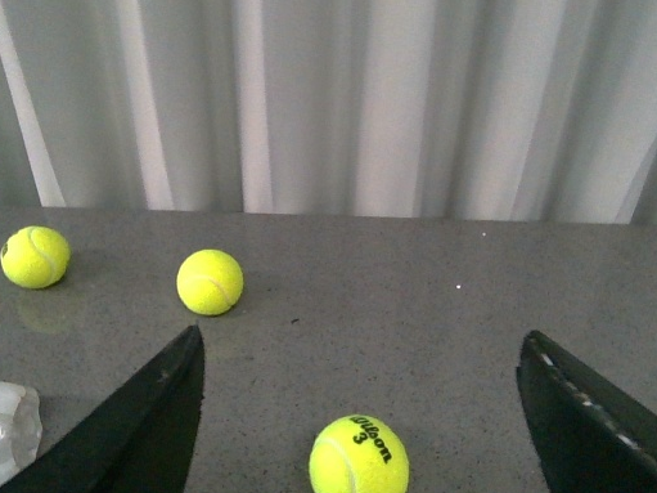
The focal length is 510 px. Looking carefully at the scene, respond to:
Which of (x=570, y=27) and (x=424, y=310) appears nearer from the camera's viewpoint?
(x=424, y=310)

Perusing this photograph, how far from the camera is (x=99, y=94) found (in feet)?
2.192

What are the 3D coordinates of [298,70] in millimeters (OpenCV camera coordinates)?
(-37, -218, 625)

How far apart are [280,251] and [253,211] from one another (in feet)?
0.385

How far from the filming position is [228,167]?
2.362 feet

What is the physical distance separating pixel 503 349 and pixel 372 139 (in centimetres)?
32.3

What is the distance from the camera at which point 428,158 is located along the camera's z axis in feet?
2.346

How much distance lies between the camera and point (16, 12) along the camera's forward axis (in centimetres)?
55.8

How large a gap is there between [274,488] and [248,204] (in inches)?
17.18

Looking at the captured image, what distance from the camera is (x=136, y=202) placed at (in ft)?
2.475

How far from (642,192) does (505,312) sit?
1.189 feet

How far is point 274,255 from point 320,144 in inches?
6.80

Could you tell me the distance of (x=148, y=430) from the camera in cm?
7.4

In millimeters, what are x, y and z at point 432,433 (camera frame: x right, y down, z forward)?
(85, 152, 425)

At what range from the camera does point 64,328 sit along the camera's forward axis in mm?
511

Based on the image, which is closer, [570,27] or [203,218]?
[570,27]

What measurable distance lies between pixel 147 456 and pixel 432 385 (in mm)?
422

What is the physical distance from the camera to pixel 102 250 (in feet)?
2.070

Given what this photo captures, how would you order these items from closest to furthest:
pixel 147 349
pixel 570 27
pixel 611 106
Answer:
pixel 147 349, pixel 570 27, pixel 611 106

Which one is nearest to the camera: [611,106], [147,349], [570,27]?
[147,349]

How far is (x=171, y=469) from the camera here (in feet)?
0.276

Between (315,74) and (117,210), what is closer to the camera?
(315,74)

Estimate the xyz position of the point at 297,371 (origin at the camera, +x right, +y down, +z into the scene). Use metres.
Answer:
(-0.029, 0.115, 0.476)
